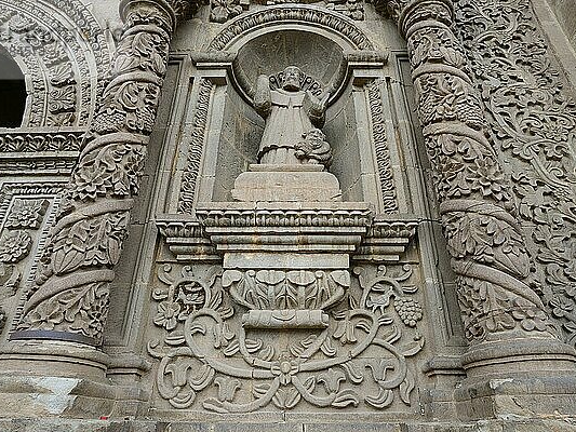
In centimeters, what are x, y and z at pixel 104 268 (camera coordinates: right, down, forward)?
(-131, 37, 327)

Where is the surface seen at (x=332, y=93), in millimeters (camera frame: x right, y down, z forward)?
(532, -1470, 5461)

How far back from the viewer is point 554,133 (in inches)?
172

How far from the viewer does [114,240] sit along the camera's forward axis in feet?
11.1

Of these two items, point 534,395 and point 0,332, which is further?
point 0,332

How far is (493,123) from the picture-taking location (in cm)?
445

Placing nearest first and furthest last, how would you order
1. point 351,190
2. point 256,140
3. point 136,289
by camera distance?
1. point 136,289
2. point 351,190
3. point 256,140

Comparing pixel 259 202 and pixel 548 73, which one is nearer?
pixel 259 202

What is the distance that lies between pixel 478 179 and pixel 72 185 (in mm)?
3166

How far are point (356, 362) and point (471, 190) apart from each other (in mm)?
1565

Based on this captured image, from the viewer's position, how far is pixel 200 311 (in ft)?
11.7

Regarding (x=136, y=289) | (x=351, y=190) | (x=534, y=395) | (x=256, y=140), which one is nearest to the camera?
(x=534, y=395)

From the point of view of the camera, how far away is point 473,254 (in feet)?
10.5

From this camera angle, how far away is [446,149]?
144 inches

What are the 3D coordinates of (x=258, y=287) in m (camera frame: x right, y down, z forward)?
(-0.22, 0.55, 3.46)

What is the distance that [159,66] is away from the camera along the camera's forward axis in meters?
4.35

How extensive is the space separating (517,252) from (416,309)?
2.78 feet

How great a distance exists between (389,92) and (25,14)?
4.62 meters

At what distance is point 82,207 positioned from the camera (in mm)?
3462

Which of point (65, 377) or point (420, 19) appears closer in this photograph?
point (65, 377)

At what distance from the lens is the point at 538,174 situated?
13.5 ft

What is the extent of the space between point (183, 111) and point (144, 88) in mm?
625

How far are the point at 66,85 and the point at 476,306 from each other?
16.1 ft
